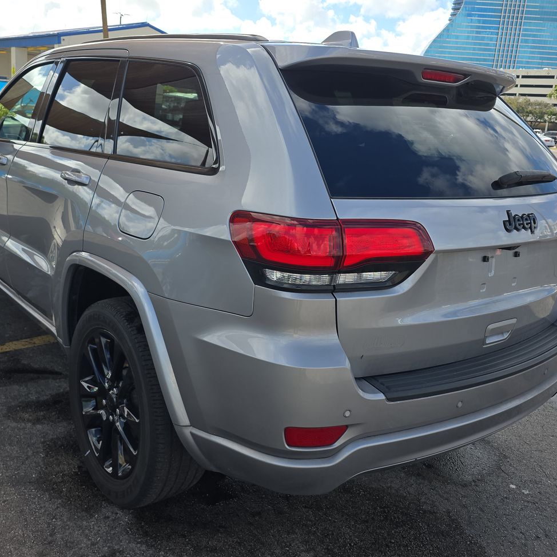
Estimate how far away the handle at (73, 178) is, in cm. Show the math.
Endpoints: (60, 175), (90, 180)
Actual span ≈ 11.5 cm
Span in pixels = √((90 − 60)² + (180 − 175)²) = 30 px
Focal length ≈ 610 px
Distance from the camera = focal length × actual span / span in pixels = 610 × 11.5 / 30 = 233.8 cm
